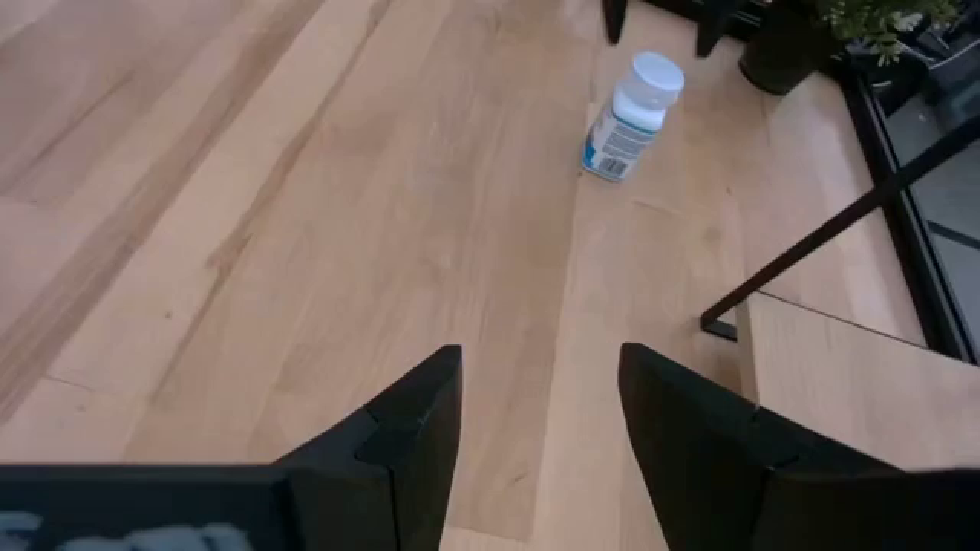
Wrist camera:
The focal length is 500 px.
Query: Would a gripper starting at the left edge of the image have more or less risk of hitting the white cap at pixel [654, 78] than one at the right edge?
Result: less
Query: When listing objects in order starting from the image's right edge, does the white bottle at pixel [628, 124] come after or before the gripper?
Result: before
